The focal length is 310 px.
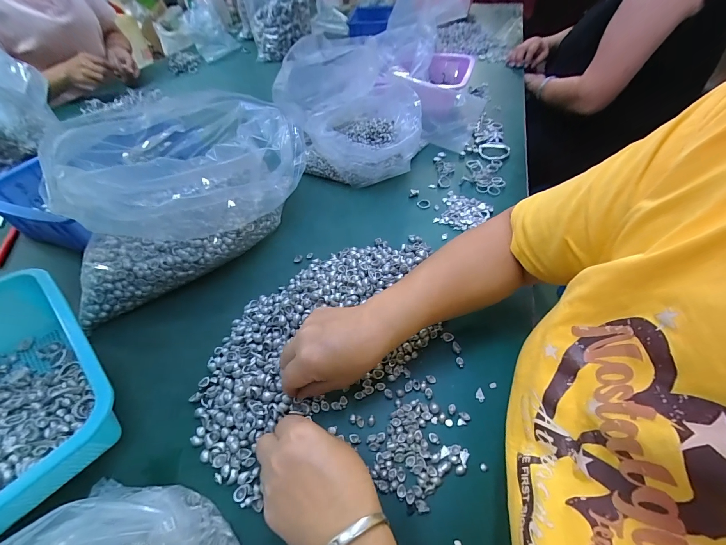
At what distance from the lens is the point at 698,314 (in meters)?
0.146

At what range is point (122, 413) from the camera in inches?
12.81

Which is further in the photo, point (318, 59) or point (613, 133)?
point (613, 133)

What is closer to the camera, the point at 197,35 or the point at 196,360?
the point at 196,360

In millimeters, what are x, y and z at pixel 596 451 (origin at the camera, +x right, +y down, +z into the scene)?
(130, 100, 174)

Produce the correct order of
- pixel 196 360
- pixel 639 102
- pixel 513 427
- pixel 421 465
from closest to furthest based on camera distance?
pixel 513 427
pixel 421 465
pixel 196 360
pixel 639 102

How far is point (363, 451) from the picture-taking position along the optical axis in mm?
293

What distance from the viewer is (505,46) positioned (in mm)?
933

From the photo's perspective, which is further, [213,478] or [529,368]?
[213,478]

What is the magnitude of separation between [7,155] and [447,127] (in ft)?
2.810

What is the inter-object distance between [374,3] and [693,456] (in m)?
1.246

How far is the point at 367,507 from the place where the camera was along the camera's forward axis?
0.208 m

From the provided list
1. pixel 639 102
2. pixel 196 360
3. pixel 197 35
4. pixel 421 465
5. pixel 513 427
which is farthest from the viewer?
pixel 197 35

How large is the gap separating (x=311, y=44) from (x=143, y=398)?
613 mm

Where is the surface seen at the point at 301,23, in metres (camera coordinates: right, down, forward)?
(-0.189, -0.765, 0.955)

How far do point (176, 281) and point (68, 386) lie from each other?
0.153 meters

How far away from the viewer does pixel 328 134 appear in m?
0.561

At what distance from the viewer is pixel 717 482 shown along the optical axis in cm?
11.6

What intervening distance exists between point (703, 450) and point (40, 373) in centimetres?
55.1

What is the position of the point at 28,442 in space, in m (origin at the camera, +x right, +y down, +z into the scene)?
(-0.321, 0.163, 0.298)

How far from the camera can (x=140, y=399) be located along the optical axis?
1.104 feet

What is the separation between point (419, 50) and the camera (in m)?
0.648

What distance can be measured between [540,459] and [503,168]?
0.514 metres
